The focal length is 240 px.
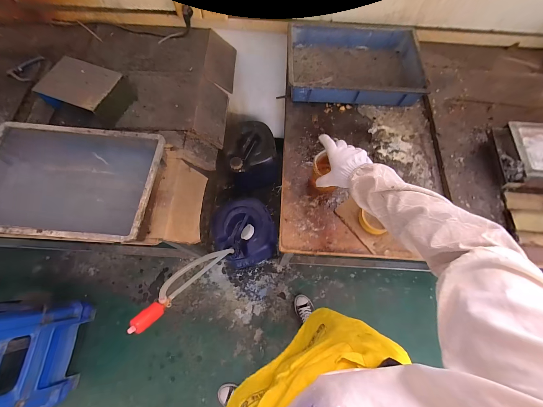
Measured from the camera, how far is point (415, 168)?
2.391ft

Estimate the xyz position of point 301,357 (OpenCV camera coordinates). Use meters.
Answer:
(0.071, 0.371, 0.568)

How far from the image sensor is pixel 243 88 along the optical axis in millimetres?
1220

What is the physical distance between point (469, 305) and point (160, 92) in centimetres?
92.1

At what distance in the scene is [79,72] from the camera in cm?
68.4

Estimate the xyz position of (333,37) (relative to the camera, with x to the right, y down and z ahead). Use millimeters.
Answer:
(227, -613, 868)

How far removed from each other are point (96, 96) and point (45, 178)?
262 millimetres

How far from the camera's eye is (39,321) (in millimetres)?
956

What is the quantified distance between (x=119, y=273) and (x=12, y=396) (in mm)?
570

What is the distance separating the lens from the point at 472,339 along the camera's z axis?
0.220 meters

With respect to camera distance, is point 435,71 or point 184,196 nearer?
point 184,196

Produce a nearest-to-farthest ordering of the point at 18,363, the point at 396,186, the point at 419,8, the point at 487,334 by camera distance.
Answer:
1. the point at 487,334
2. the point at 396,186
3. the point at 419,8
4. the point at 18,363

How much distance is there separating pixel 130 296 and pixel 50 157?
0.930 m

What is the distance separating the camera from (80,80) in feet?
2.219

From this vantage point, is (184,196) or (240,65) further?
(240,65)

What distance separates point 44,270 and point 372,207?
73.27 inches

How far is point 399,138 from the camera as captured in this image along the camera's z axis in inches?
30.01

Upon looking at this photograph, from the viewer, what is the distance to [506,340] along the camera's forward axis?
19.6 cm

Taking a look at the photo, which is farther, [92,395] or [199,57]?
[92,395]

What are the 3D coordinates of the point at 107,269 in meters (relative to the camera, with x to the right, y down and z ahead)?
(-0.923, 0.369, 1.325)

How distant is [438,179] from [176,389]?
56.76 inches

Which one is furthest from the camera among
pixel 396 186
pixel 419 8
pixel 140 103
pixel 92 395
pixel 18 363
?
pixel 92 395

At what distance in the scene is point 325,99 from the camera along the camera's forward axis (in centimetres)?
76.7
